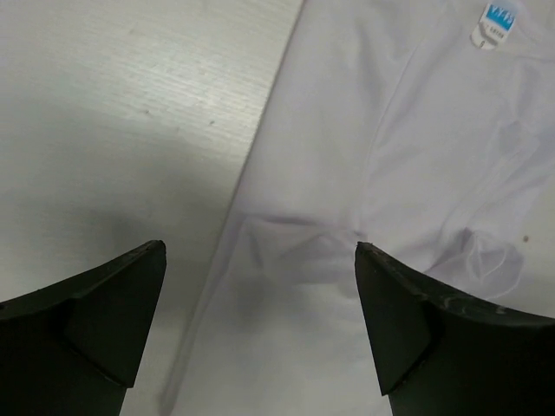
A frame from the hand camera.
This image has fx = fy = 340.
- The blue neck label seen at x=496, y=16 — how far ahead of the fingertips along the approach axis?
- About 6.9 in
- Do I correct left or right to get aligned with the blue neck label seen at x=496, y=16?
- Right
